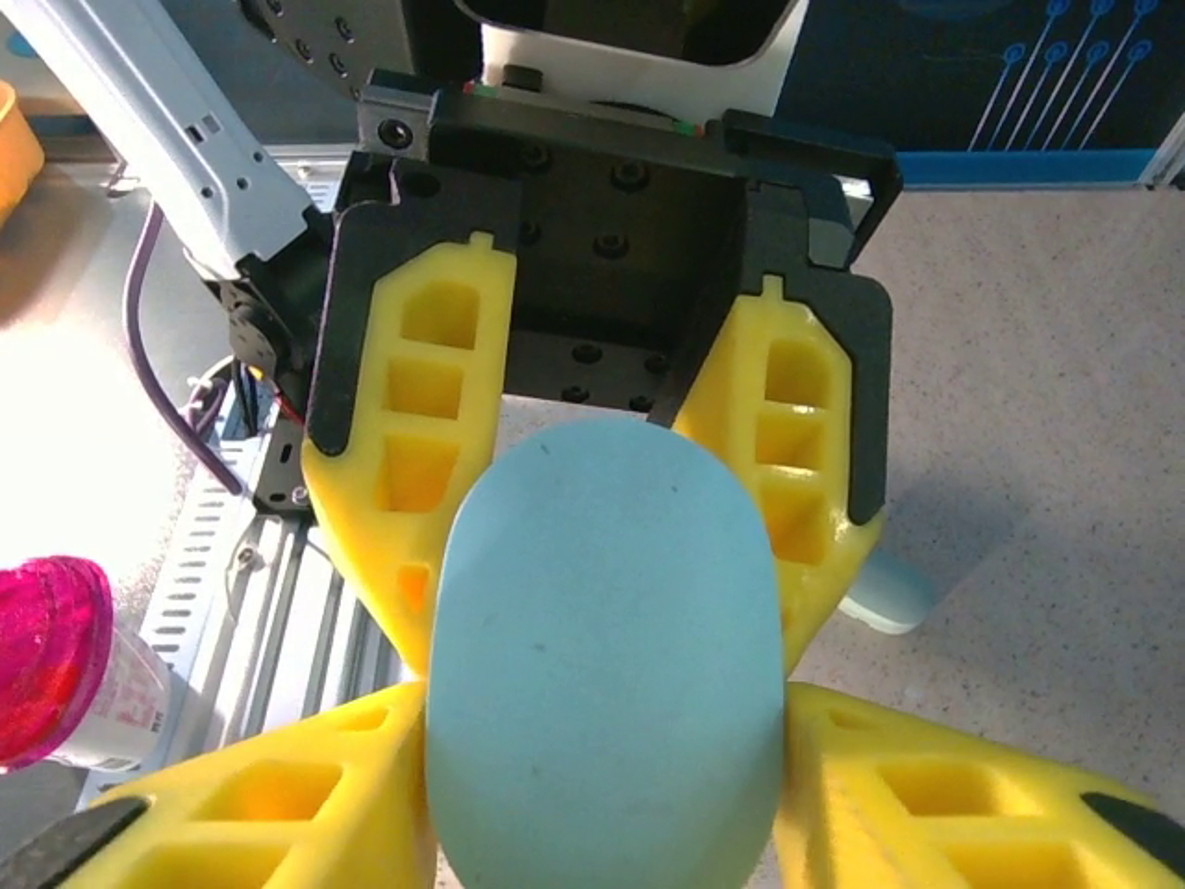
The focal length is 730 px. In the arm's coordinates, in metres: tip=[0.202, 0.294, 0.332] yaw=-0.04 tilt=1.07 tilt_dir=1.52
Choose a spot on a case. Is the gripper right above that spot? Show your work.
Case: pixel (602, 669)
Going straight down, the gripper lands at: (606, 721)
Offset right in the image ≈ -0.001 m
Offset up in the image ≈ 0.000 m
Image right, in the arm's axes = (cos(yaw), sin(yaw)) = (cos(-0.04), sin(-0.04)) = (0.999, -0.040)
Image up, in the arm's axes = (-sin(yaw), cos(yaw)) = (0.040, 0.999)
Move = offset right × image right + offset up × image up = -0.001 × (0.999, -0.040) + 0.000 × (0.040, 0.999) = (-0.001, 0.000) m
Goal = tip + move = (0.202, 0.294) + (-0.001, 0.000) = (0.201, 0.294) m
Distance to move = √((-0.001)² + 0.000²) = 0.001 m
Lined up (within 0.02 m)? 0.001 < 0.02, so yes
